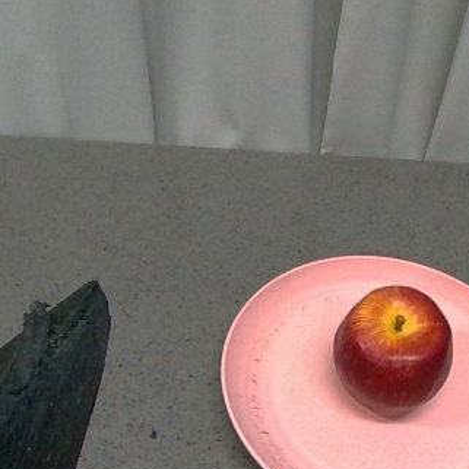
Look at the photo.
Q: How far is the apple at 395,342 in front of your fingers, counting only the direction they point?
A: Something like 19.4 cm.
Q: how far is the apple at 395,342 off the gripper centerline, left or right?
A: It comes to 5.6 cm to the right.
